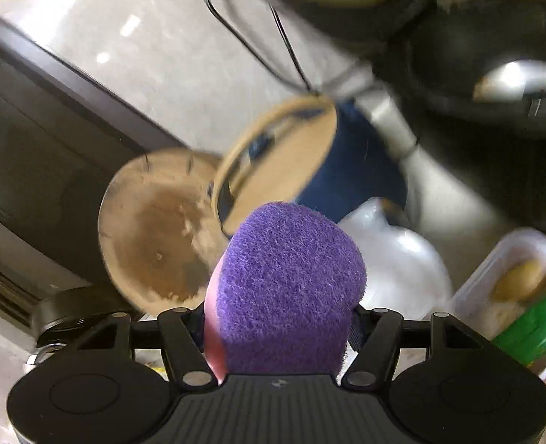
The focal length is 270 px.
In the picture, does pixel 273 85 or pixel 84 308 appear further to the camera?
pixel 84 308

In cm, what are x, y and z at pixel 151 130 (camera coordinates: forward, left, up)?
(41.8, 20.6, 15.6)

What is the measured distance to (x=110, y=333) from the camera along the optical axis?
0.075m

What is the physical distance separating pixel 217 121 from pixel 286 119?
17.8 cm

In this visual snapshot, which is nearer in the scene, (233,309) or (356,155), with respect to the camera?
(233,309)

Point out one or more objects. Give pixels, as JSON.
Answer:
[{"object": "purple scouring sponge", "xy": [287, 288]}]

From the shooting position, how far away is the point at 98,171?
0.515 metres

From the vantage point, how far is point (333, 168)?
0.245m

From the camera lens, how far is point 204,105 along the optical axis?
407mm

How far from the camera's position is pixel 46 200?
53.2 cm

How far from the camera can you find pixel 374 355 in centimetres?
6.4

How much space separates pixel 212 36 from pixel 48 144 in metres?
0.445

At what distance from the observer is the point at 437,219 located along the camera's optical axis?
0.952ft

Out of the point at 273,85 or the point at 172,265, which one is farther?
the point at 172,265

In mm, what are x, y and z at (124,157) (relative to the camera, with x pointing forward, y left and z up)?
(507, 310, 135)

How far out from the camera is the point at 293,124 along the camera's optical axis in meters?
0.286

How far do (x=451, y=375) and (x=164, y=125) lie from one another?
1.549ft

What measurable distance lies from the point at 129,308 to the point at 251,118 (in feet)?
1.778
